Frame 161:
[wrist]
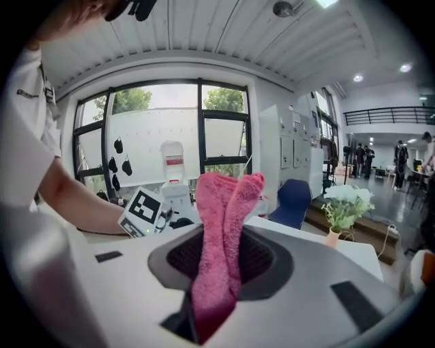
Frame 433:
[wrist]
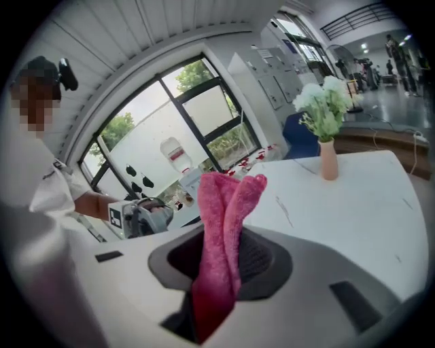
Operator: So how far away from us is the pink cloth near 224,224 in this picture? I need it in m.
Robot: 0.09
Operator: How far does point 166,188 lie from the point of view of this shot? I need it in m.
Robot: 1.83
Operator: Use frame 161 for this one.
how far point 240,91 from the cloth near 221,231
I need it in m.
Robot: 2.44
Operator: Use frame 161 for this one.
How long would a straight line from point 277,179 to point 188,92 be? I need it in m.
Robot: 2.07
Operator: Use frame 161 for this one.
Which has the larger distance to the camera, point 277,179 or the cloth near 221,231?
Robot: point 277,179
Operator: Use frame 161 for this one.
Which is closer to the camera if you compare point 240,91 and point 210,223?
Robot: point 210,223
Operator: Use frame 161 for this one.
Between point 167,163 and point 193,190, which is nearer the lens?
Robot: point 167,163
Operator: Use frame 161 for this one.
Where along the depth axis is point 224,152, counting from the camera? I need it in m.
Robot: 1.85
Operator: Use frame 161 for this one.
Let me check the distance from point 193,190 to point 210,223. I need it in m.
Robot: 1.69
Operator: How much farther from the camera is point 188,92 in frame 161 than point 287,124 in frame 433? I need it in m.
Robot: 0.42
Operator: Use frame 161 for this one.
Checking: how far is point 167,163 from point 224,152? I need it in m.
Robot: 1.06
